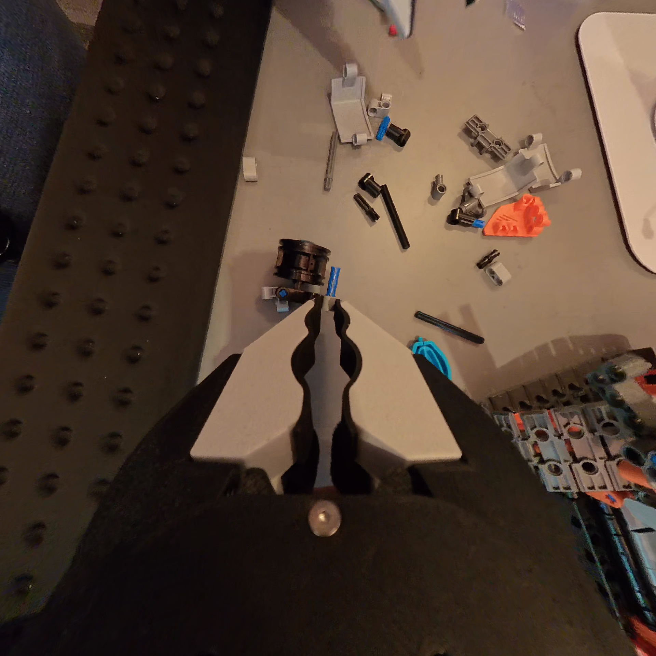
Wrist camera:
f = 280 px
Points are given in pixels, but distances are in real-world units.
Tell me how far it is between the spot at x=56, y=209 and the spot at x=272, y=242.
11.5 cm or so.
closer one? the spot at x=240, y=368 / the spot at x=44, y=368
The spot at x=240, y=368 is closer to the camera.
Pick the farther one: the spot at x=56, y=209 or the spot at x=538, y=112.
That would be the spot at x=538, y=112.
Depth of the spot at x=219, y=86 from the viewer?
It's about 17.0 cm away.
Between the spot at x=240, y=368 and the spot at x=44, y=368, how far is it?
roughly 12.3 cm
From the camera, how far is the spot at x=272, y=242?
About 17.8 cm.
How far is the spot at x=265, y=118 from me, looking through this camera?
The depth is 19.0 cm.
